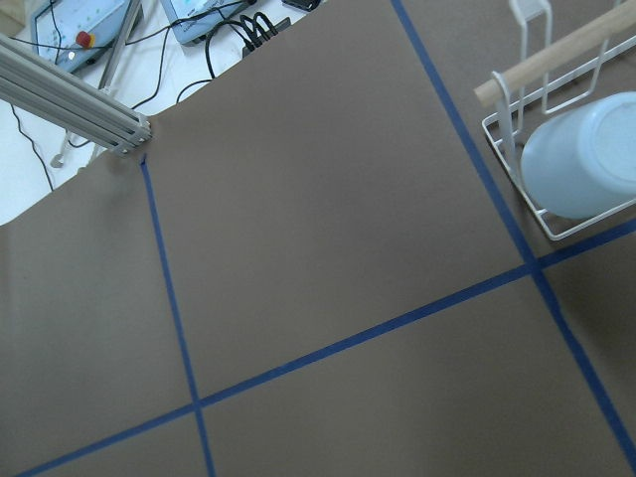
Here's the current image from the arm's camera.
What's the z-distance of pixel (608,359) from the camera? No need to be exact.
38 centimeters.

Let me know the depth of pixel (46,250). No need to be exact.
81 centimeters.

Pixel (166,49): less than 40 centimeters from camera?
No.

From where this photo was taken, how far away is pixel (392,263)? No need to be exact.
49 centimeters.

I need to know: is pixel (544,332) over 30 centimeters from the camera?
Yes.

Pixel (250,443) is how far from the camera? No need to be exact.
53 centimeters.

